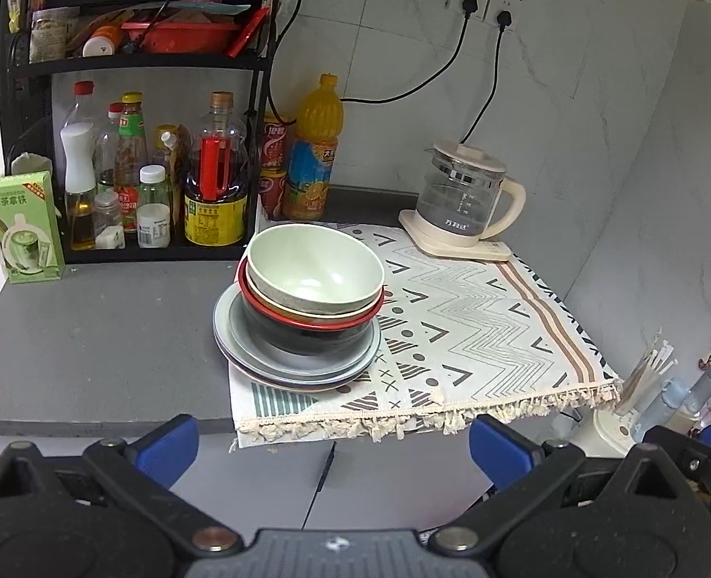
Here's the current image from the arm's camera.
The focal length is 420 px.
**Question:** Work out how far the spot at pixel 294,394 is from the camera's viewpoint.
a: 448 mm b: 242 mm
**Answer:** a

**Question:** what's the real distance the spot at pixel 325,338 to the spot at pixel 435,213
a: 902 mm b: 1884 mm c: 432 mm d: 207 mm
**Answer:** c

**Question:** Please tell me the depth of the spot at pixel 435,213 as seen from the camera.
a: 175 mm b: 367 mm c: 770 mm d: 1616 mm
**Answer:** c

